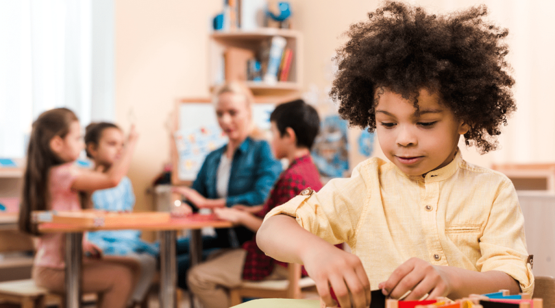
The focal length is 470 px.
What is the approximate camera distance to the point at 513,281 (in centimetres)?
60

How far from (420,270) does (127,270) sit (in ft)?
6.59

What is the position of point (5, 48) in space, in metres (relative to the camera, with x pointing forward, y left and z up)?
(3.45, 1.99, 0.77)

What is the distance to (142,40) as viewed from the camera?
13.2ft

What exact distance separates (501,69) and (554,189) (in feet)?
6.16

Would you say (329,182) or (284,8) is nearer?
(329,182)

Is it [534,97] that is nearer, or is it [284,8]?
[534,97]

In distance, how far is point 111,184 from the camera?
2275 mm

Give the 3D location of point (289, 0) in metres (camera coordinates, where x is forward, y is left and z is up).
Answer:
(4.12, -0.11, 1.34)

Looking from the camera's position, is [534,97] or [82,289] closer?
[82,289]

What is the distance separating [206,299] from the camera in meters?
2.00

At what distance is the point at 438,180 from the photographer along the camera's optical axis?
0.74 metres

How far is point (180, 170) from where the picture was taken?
3344 mm

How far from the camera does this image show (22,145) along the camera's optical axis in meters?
3.47

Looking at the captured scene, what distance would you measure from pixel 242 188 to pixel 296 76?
63.5 inches

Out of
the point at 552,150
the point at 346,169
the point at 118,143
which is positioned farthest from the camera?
the point at 346,169

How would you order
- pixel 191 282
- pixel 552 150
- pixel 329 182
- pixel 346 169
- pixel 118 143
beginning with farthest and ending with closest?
pixel 346 169, pixel 118 143, pixel 552 150, pixel 191 282, pixel 329 182

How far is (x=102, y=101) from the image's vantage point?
3.95 meters

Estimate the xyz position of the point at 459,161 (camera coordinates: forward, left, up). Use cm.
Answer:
(76, -29, -1)

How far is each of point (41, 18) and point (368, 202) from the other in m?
3.62

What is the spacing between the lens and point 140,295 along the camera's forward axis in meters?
2.51

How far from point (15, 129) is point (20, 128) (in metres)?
0.03

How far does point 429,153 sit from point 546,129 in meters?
2.07
